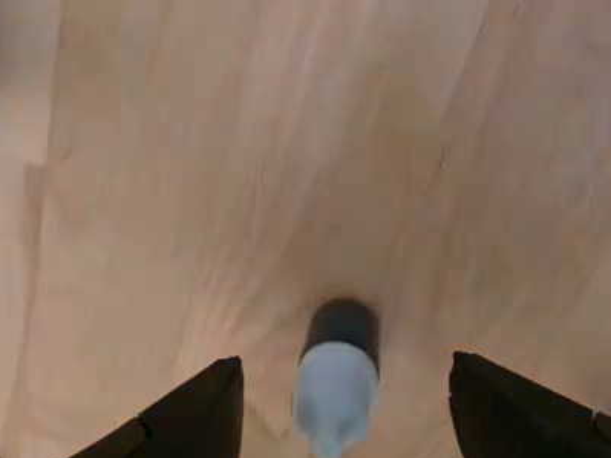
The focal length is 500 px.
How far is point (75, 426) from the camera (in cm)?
15.8
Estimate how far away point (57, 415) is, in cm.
15.7
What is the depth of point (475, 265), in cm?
12.0
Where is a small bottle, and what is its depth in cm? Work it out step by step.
Position in the image: (339, 362)
Edge pixels: (299, 374), (375, 386)
Size in the image = √((375 - 299)² + (386 - 374)²) = 77 px
Physical size ≈ 1.5 cm
Distance = focal length × physical size / size in the image = 500 × 1.5 / 77 = 9.7 cm
